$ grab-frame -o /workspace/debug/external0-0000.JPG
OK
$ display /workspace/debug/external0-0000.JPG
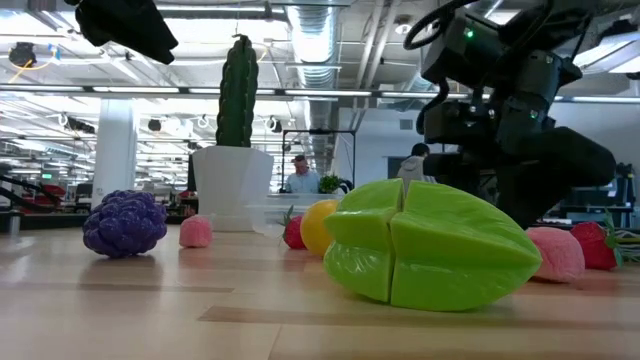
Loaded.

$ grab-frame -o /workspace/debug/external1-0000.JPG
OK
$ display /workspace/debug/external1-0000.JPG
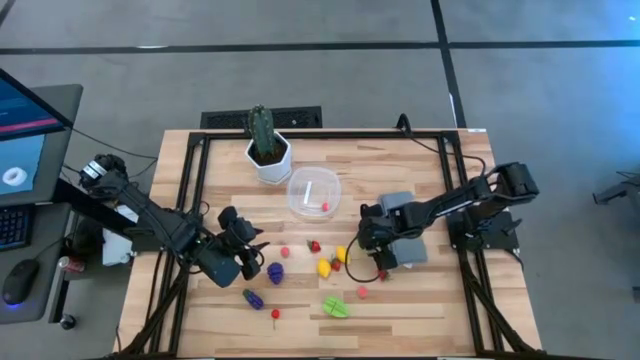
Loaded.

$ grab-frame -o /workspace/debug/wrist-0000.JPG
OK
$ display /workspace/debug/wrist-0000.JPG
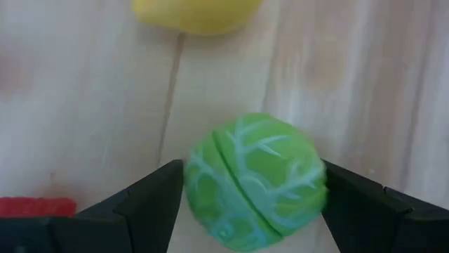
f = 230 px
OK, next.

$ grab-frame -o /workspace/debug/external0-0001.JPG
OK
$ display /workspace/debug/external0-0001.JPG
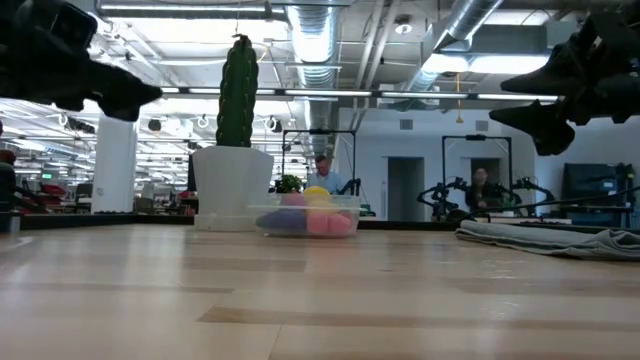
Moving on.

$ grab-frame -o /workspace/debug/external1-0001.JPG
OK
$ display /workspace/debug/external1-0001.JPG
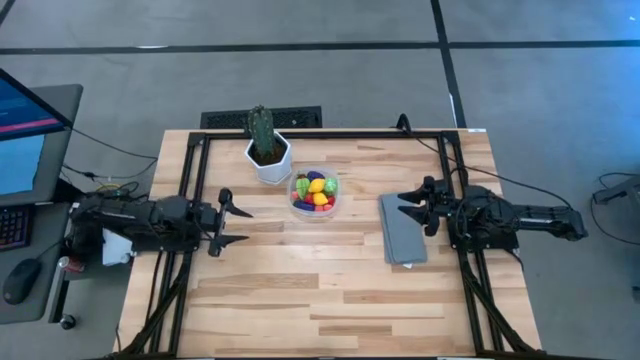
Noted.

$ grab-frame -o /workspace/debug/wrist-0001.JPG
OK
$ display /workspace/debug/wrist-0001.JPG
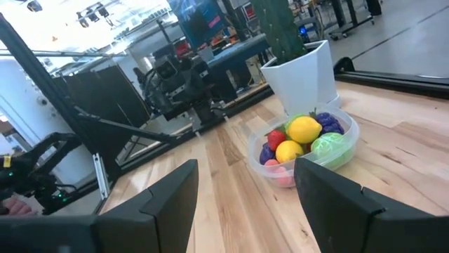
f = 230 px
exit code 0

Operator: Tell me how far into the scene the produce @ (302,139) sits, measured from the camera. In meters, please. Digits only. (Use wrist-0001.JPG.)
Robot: 0.354
